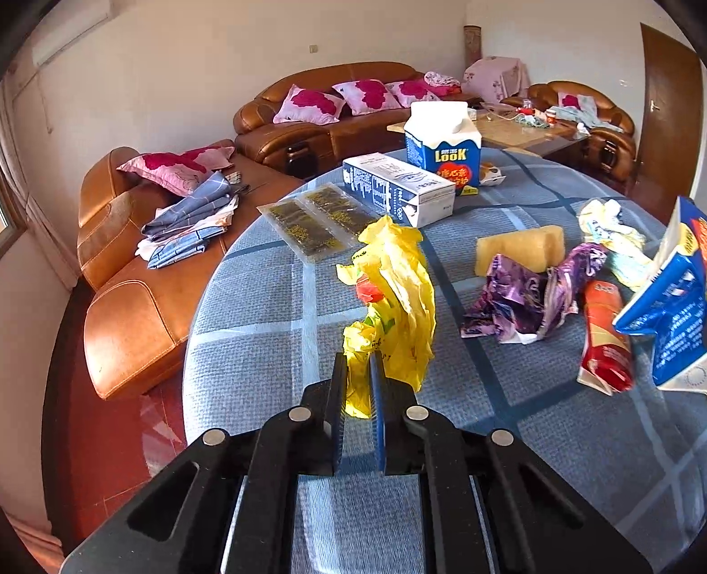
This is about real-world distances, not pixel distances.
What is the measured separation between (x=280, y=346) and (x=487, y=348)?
0.14m

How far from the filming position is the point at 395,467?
0.07 m

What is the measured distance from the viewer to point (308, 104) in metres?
1.74

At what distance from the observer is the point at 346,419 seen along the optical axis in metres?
0.14

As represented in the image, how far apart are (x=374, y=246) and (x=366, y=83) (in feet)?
8.28

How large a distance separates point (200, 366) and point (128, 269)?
3.071 ft

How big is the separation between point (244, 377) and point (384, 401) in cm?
11.3

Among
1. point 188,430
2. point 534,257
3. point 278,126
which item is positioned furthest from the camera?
point 278,126

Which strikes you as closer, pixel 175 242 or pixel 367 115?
pixel 175 242

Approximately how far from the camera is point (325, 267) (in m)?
0.24

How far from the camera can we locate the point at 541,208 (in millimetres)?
264

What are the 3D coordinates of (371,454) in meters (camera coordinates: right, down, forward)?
(0.009, 0.085, 0.124)

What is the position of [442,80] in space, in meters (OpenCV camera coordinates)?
(0.873, -2.057, 2.098)

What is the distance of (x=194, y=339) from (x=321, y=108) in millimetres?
2082

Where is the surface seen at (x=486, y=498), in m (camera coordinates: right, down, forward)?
(0.032, 0.050, 0.046)

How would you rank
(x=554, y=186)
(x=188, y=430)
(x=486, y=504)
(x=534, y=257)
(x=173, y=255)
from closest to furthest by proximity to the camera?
1. (x=486, y=504)
2. (x=188, y=430)
3. (x=534, y=257)
4. (x=554, y=186)
5. (x=173, y=255)

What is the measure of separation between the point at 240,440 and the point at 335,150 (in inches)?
74.62

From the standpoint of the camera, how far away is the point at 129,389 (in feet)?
1.99

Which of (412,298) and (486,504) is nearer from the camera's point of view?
(486,504)

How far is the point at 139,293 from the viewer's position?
2.227ft

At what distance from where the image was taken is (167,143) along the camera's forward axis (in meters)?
1.76

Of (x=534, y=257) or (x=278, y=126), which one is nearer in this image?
(x=534, y=257)

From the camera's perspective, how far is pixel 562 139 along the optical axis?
41.35 inches
